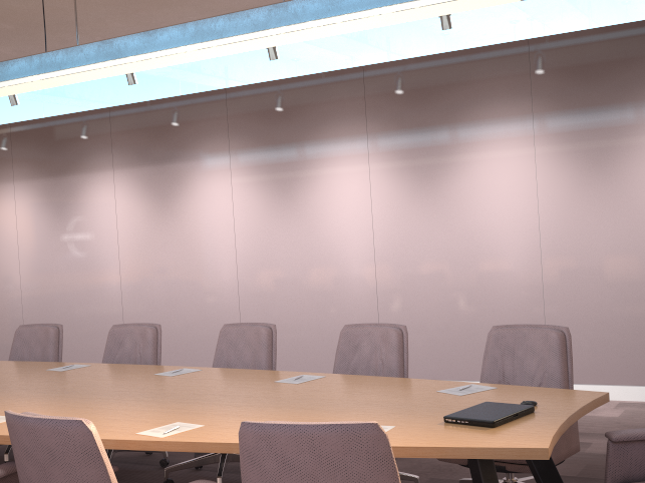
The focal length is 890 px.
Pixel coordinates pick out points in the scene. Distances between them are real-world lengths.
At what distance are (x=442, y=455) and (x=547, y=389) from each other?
1101 millimetres

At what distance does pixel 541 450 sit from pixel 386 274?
17.2ft

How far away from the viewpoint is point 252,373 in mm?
5031

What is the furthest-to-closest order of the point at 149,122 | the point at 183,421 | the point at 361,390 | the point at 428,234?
the point at 149,122 > the point at 428,234 > the point at 361,390 > the point at 183,421

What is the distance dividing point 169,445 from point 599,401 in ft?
5.92

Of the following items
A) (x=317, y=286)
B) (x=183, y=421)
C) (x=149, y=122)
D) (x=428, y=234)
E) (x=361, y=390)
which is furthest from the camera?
(x=149, y=122)

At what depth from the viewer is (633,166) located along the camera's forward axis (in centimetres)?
711

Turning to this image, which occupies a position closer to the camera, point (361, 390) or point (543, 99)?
point (361, 390)

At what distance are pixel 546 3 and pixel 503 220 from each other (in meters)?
1.93

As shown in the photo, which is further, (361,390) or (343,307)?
(343,307)

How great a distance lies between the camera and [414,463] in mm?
5716

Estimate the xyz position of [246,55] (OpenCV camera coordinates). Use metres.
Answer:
(-0.79, -1.93, 9.26)

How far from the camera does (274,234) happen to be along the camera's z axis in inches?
346

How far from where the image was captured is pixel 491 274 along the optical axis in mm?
7724

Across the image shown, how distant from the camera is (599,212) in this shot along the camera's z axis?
7258mm

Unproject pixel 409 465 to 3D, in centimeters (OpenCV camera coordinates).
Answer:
(56, 143, 567)

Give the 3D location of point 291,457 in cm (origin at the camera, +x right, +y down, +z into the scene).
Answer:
(-9, 66, 269)

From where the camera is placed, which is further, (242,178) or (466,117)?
(242,178)

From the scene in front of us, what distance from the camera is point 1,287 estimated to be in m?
10.7

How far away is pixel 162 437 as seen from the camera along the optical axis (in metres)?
3.52

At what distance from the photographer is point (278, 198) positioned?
8.75 m

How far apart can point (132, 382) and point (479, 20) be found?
4.82 m

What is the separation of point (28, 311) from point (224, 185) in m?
3.17
